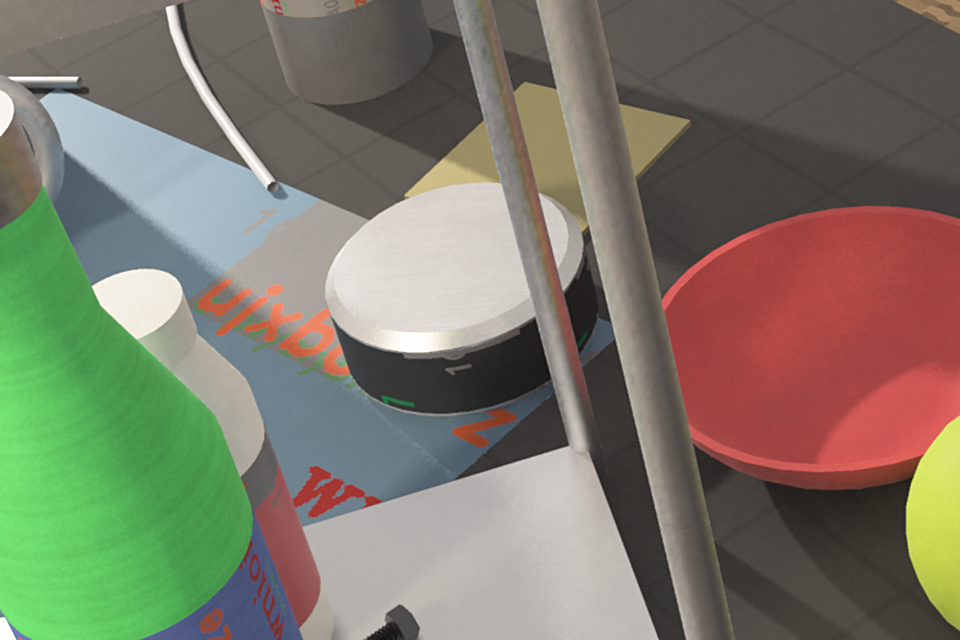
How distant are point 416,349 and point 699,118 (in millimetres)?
175

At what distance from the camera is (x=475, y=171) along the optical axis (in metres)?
0.826

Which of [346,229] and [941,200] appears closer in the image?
[941,200]

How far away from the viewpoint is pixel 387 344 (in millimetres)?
710

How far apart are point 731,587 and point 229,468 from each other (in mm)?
195

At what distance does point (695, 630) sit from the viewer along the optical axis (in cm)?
44.3

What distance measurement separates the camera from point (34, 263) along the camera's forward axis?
453 mm

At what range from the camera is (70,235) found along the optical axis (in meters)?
0.855

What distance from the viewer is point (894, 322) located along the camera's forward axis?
708 millimetres

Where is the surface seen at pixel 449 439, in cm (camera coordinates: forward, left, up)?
(71.9, 1.0, -3.7)

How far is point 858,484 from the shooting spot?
2.083ft

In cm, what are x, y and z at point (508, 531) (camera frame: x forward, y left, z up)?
(66.1, -0.8, -6.1)

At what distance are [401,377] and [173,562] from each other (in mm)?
237

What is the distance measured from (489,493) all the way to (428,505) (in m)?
0.018

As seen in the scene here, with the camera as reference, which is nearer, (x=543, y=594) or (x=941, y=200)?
(x=543, y=594)

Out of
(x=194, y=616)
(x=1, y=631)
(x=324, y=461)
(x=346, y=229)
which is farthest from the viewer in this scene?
(x=346, y=229)

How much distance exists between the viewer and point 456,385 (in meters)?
0.713
